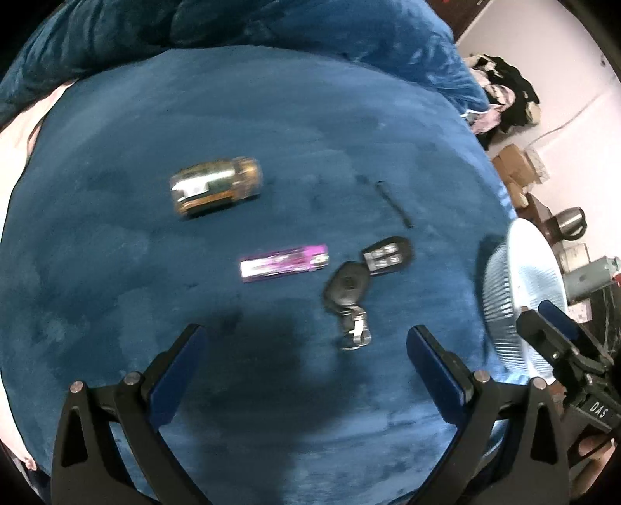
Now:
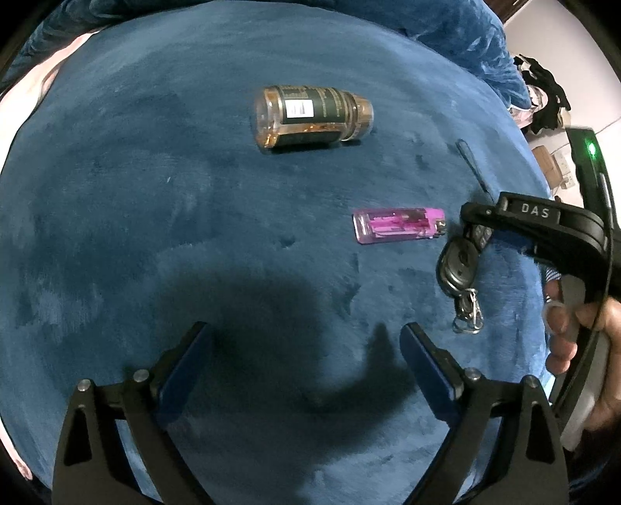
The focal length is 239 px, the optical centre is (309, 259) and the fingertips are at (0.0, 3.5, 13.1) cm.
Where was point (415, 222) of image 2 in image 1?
[293, 260]
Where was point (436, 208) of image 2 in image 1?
[318, 245]
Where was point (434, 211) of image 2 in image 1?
[314, 248]
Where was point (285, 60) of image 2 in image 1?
[210, 122]
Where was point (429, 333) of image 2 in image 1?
[304, 349]
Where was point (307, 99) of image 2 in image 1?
[202, 177]
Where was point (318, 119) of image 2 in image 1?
[212, 192]
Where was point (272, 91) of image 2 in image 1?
[176, 176]
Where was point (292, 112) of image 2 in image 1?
[189, 192]
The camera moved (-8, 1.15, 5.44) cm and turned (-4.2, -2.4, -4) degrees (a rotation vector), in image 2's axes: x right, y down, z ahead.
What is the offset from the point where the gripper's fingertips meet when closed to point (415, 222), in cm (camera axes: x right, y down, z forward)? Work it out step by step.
Match in image 1: (293, 260)
Lens distortion: too large to triangulate
Depth ≈ 15.7 cm
Right of the camera ≈ 7.6 cm
Down from the camera ≈ -2.7 cm
From the fingertips = (right, down, depth) − fingertips = (7.6, -2.7, 15.7) − (0.0, 3.5, 13.1) = (7.6, -6.2, 2.6) cm
Is that point where the fingertips would close? no
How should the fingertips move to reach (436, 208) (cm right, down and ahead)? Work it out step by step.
Match in image 1: (318, 245)
Lens distortion: too large to triangulate
Depth ≈ 16.3 cm
Right of the camera ≈ 9.8 cm
Down from the camera ≈ -3.9 cm
From the fingertips = (right, down, depth) − fingertips = (9.8, -3.9, 16.3) − (0.0, 3.5, 13.1) = (9.8, -7.4, 3.2) cm
Is that point where the fingertips would close? no
